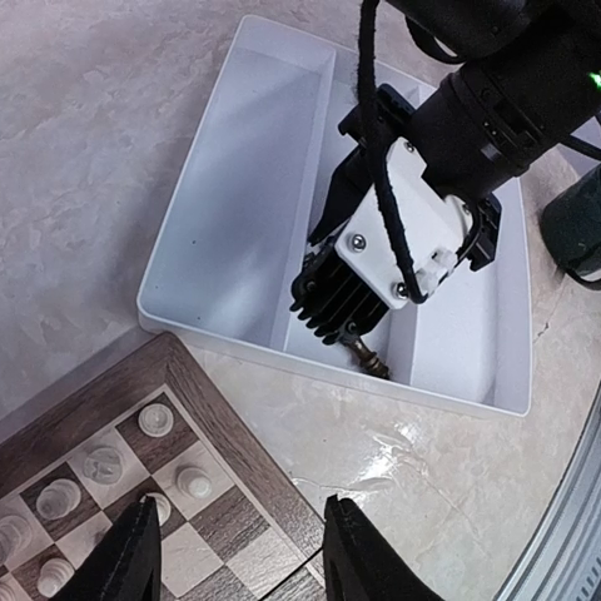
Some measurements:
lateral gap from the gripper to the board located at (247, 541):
right by 0.5 cm
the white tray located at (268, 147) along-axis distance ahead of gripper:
26.5 cm
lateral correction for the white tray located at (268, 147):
right
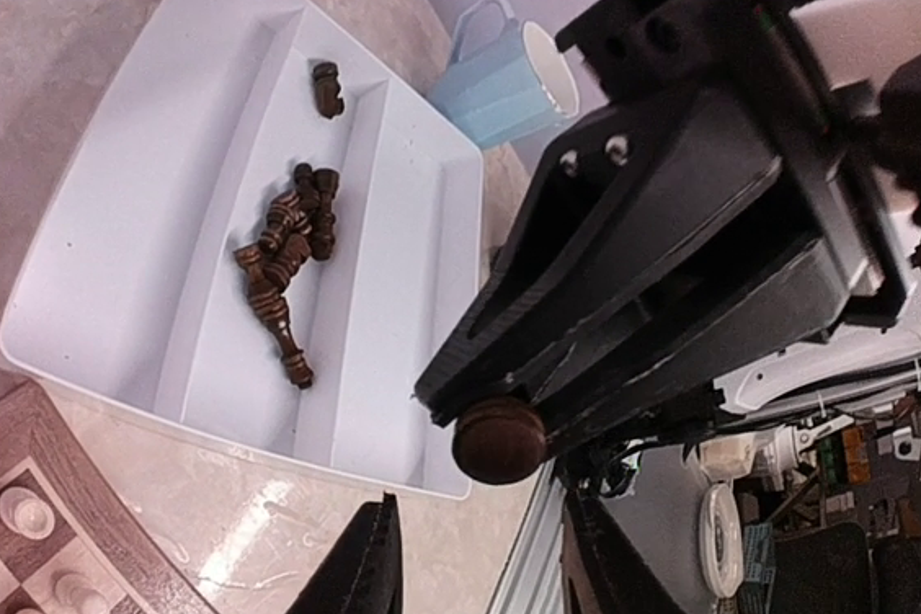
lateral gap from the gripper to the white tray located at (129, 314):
left by 15.3 cm
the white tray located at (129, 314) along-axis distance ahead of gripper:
12.4 cm
